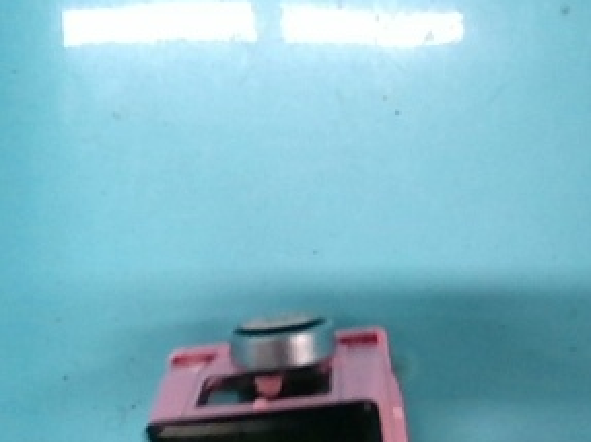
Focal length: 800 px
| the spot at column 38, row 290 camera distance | 0.20 metres. |
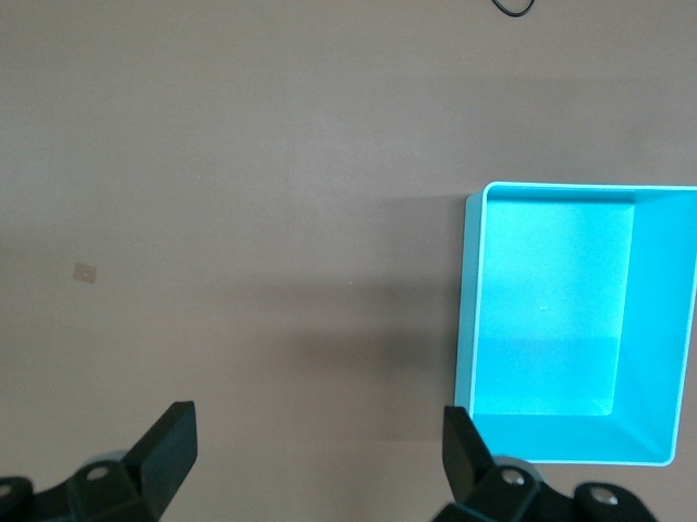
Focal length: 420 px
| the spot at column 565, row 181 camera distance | 0.55 metres. |
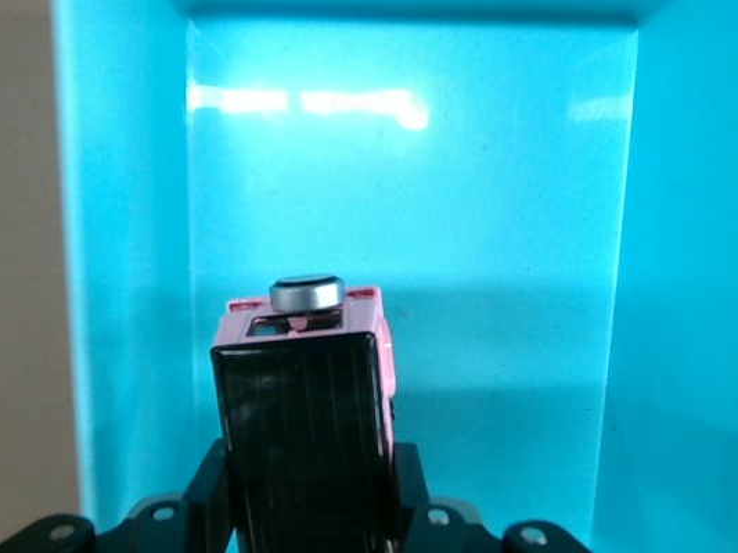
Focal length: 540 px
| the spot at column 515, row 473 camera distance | 0.29 metres. |
